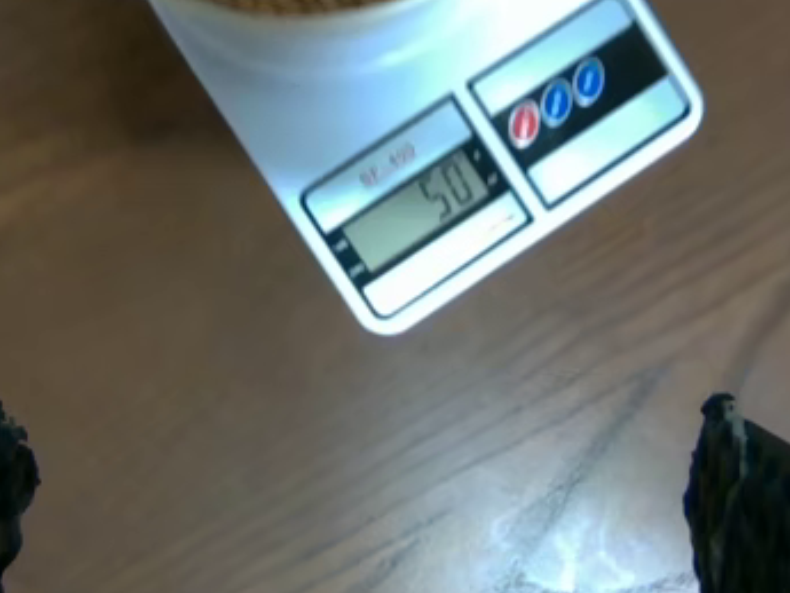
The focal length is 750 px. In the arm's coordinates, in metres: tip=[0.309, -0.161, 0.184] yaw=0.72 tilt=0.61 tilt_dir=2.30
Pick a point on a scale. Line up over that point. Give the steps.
Scale: at (433, 152)
Where the gripper would land: (363, 360)
Offset right in the image ~ 0.023 m
Offset up in the image ~ 0.075 m
Image right, in the arm's axes = (cos(yaw), sin(yaw)) = (cos(0.72), sin(0.72)) = (0.752, 0.659)
Image up, in the arm's axes = (-sin(yaw), cos(yaw)) = (-0.659, 0.752)
Move = offset right * image right + offset up * image up = 0.023 * (0.752, 0.659) + 0.075 * (-0.659, 0.752) = (-0.032, 0.072) m
Goal = tip + move = (0.309, -0.161) + (-0.032, 0.072) = (0.277, -0.089) m
Length of the move = sqrt((-0.032)**2 + 0.072**2) = 0.079 m
Lined up before moving (within 0.02 m)? 0.079 >= 0.02, so no
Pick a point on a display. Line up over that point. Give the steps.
Display: at (443, 195)
Where the gripper would land: (363, 360)
Offset right in the image ~ 0.027 m
Offset up in the image ~ 0.060 m
Image right, in the arm's axes = (cos(yaw), sin(yaw)) = (cos(0.72), sin(0.72)) = (0.752, 0.659)
Image up, in the arm's axes = (-sin(yaw), cos(yaw)) = (-0.659, 0.752)
Move = offset right * image right + offset up * image up = 0.027 * (0.752, 0.659) + 0.060 * (-0.659, 0.752) = (-0.019, 0.063) m
Goal = tip + move = (0.309, -0.161) + (-0.019, 0.063) = (0.290, -0.098) m
Length of the move = sqrt((-0.019)**2 + 0.063**2) = 0.066 m
Lined up before moving (within 0.02 m)? 0.066 >= 0.02, so no
